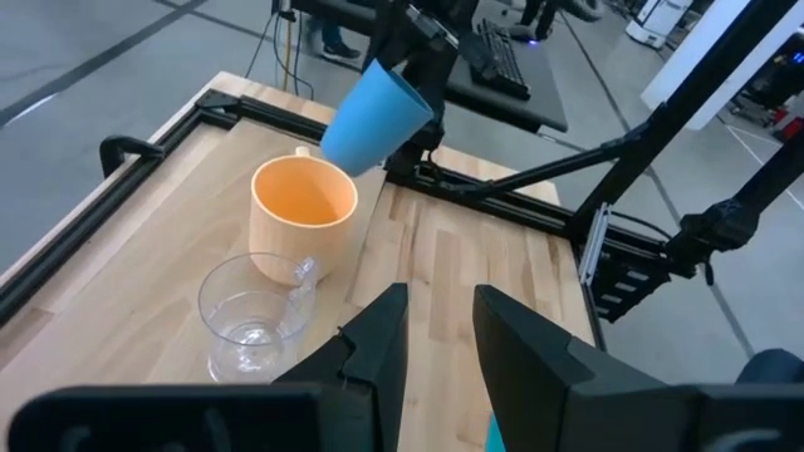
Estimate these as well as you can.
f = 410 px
Prompt: Give the two-axis move, ignoring depth, that centers the gripper on the blue cup at pixel x=383, y=113.
A. 3.1 cm right, 2.9 cm down
B. 3.1 cm left, 2.9 cm down
C. 3.1 cm right, 2.9 cm up
D. 3.1 cm left, 2.9 cm up
Response: D.

Prompt: For the mug at pixel x=303, y=190, what's the left/right correction for the gripper?
A. 10.3 cm left
B. 10.3 cm right
Response: A.

Prompt: Distance from the jaw tips to the mug at pixel x=303, y=190 along the approach axis?
A. 14.8 cm
B. 25.8 cm
Response: B.

Prompt: 59 cm forward along the gripper axis — would that still leave it short of the blue cup at pixel x=383, y=113?
A. Yes
B. No
Response: B.

